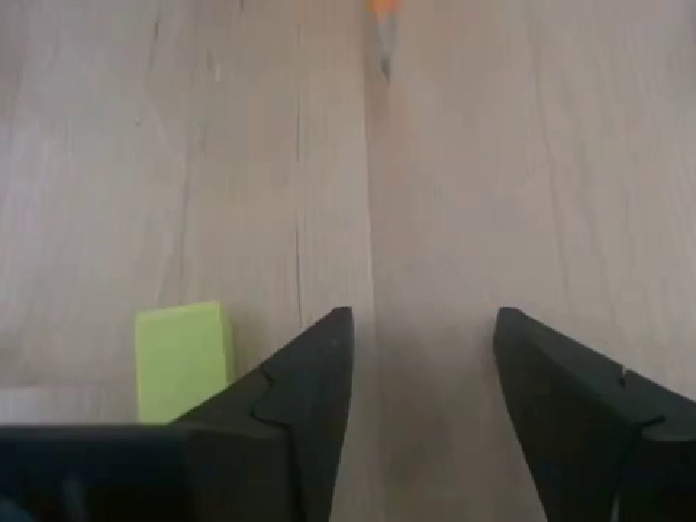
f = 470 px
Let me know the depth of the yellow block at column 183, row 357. 10.3 cm
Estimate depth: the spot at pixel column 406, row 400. 10.1 cm
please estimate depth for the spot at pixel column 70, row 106 12.5 cm
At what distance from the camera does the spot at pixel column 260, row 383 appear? 7.1 cm
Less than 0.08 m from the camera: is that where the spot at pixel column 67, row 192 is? no
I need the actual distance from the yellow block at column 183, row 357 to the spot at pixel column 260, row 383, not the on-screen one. 4.0 cm
